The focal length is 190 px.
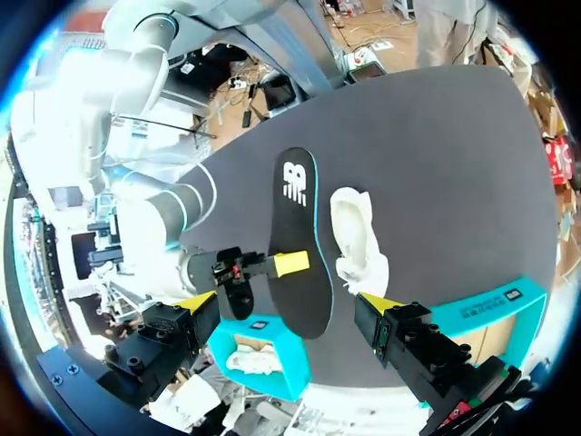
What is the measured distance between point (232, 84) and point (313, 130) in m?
1.714

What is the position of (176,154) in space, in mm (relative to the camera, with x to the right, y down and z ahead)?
(-1348, -810, 1925)

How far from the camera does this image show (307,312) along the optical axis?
23.6cm

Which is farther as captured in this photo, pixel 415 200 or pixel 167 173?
pixel 167 173

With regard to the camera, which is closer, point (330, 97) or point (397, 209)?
point (397, 209)

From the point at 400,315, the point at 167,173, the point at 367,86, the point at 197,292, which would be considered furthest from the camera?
the point at 167,173

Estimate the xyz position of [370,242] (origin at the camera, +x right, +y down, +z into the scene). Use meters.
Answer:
(0.165, 0.042, 0.361)

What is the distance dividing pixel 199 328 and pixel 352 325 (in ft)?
1.709

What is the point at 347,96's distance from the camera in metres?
0.437

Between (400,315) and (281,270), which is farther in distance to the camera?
(281,270)

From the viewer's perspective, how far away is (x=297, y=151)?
9.43 inches

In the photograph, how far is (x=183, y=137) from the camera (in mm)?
1819

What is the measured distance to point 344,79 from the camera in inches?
31.22

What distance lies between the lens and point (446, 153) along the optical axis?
331 millimetres

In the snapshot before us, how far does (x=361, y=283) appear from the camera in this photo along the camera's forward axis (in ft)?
1.282

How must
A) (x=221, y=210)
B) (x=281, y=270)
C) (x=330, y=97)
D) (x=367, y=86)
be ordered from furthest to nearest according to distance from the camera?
(x=221, y=210) > (x=330, y=97) > (x=367, y=86) > (x=281, y=270)

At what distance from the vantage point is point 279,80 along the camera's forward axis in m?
0.978

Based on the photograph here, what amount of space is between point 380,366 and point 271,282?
0.524m

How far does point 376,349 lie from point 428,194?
438 mm

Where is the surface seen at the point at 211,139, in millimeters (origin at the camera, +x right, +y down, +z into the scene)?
(-816, -880, 1794)

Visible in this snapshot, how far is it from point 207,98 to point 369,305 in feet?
7.683

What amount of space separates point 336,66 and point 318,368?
128.5cm

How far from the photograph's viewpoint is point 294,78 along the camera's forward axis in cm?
75.3
